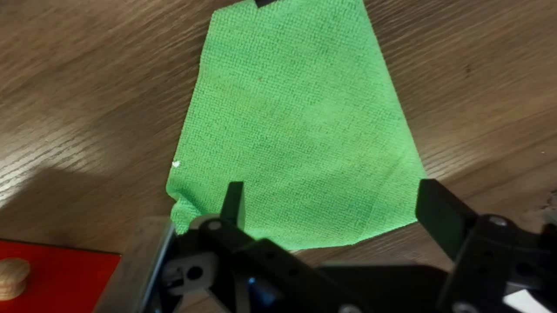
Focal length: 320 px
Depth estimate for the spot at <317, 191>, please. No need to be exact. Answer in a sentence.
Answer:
Relative to the camera, the spot at <317, 191> sits at a depth of 25 centimeters.
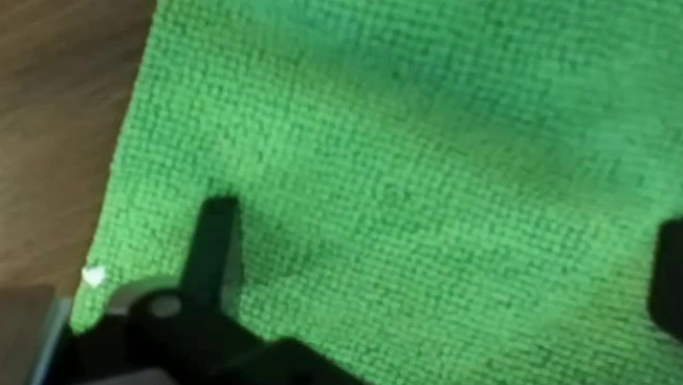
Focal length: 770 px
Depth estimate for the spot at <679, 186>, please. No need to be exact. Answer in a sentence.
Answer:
Relative to the camera, the spot at <679, 186> sits at a depth of 15 centimeters.
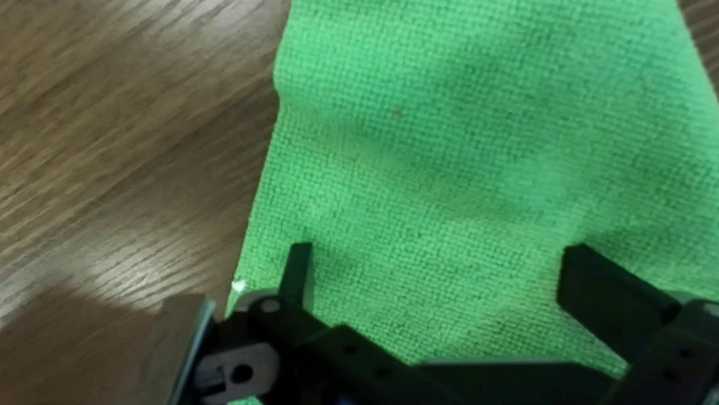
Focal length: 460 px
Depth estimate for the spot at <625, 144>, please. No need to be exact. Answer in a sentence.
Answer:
Relative to the camera, the spot at <625, 144> sits at a depth of 14 centimeters.
